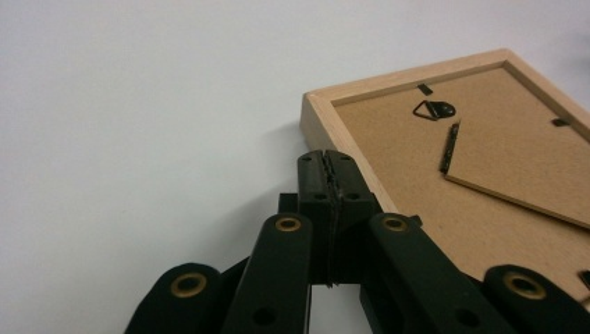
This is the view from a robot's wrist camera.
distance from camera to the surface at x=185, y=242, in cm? 12.2 cm.
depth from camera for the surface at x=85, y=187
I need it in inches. 5.3 in.
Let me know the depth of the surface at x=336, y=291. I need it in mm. 115 mm.
